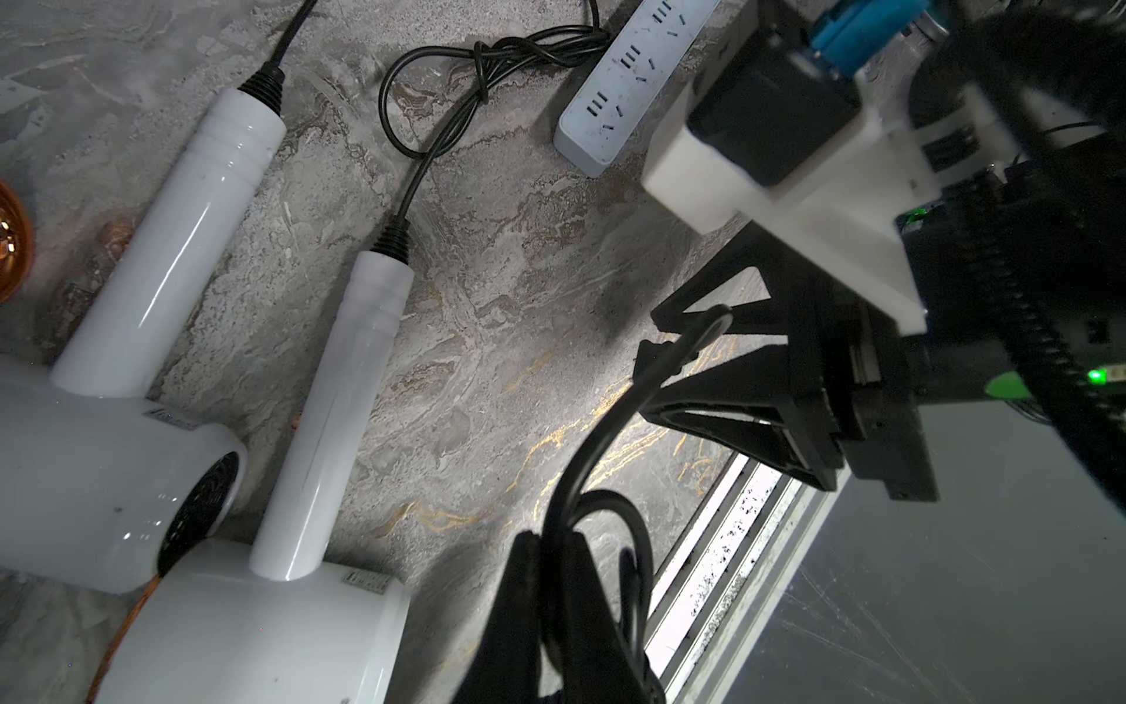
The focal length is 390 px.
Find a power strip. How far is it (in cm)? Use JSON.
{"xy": [611, 101], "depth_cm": 26.5}
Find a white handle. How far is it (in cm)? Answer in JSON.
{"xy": [307, 497], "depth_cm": 20.3}
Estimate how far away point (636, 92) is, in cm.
26.9
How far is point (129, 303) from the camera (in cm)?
19.0
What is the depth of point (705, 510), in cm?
28.9
